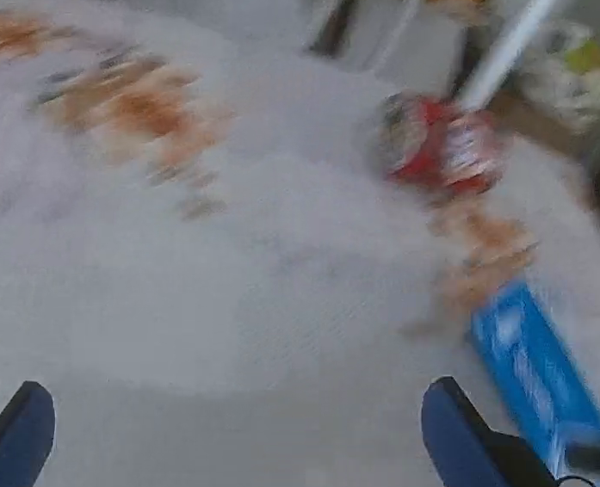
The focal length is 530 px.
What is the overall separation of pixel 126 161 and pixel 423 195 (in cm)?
22.0

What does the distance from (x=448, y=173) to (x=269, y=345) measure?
201 millimetres

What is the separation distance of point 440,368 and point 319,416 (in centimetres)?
8.6

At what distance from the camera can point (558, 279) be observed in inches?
15.78

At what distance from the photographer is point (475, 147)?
35.7 centimetres

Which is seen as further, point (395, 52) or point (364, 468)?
point (395, 52)

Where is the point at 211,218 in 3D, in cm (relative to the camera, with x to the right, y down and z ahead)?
(-4.8, -1.4, 28.3)

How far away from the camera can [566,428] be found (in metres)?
0.242

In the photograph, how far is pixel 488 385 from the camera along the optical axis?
0.933 ft

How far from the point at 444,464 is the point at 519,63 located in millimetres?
1662

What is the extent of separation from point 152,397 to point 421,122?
24.9cm

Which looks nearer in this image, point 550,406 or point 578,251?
point 550,406

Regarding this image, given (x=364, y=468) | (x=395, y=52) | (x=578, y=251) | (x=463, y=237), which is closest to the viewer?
(x=364, y=468)

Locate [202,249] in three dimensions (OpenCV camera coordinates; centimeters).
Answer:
(-4.9, 0.3, 26.5)

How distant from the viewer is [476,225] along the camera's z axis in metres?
0.398

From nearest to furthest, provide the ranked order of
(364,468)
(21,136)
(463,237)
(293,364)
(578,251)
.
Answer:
(364,468) < (293,364) < (21,136) < (463,237) < (578,251)

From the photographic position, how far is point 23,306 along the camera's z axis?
198 millimetres

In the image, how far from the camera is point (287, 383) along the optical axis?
0.231 m

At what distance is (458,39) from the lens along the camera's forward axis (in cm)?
154.2

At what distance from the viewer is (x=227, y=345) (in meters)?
0.232

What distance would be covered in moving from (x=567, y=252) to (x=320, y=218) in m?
0.261

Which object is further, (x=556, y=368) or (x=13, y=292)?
(x=556, y=368)

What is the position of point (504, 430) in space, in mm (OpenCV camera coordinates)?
(116, 102, 266)
